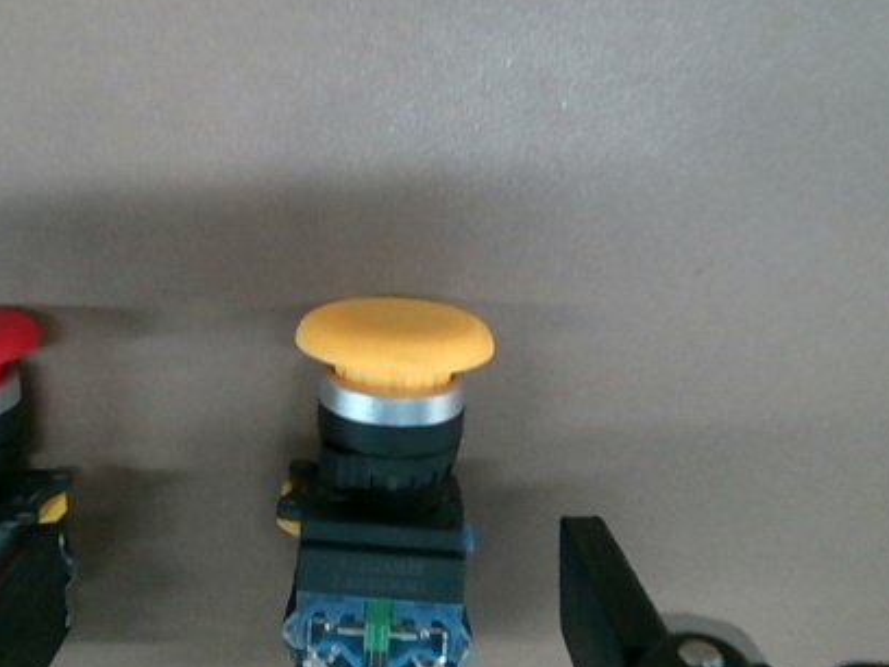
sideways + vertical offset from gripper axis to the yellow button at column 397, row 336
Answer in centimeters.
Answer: 1.7 cm right / 3.8 cm up
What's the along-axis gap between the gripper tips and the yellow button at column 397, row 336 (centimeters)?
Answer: 0.5 cm
